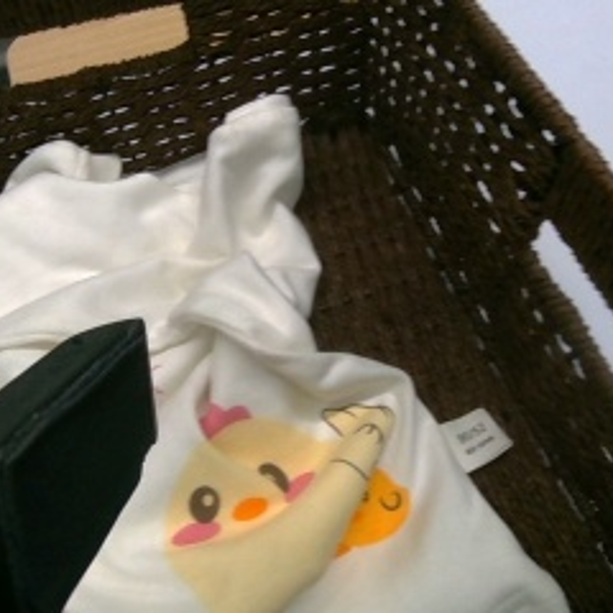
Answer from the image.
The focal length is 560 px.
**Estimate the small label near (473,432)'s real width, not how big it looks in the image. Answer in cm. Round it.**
2 cm

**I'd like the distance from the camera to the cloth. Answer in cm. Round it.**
21 cm

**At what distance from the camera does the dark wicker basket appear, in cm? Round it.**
22 cm

